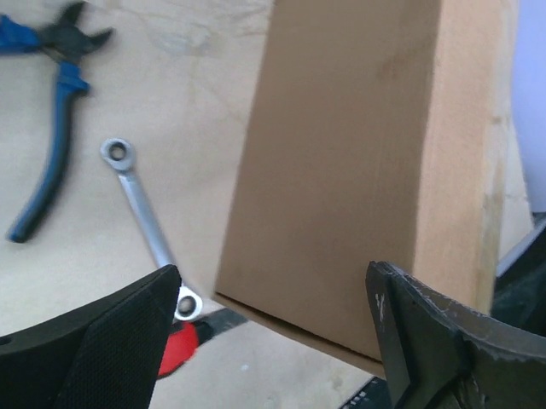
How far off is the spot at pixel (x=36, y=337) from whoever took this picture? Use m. 0.079
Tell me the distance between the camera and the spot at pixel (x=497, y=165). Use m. 0.174
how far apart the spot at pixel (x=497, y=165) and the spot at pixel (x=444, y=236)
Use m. 0.054
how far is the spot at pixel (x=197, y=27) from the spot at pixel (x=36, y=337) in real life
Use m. 0.268
